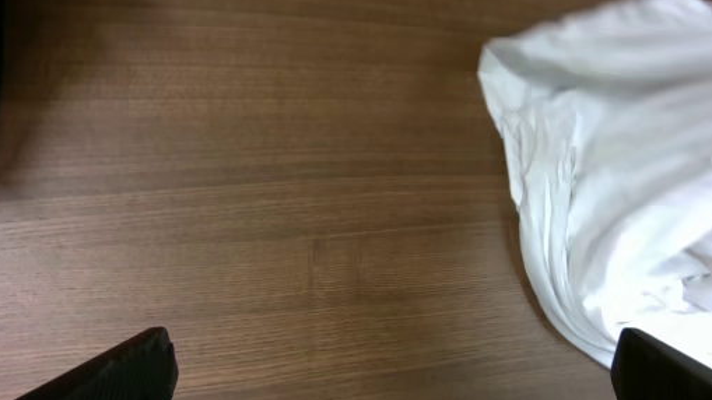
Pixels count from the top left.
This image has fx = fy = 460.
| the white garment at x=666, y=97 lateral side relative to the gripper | right |
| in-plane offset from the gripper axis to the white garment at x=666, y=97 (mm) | right: 258, down: 39 |
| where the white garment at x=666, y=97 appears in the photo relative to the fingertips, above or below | above |
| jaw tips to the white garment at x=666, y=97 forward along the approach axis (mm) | 358 |
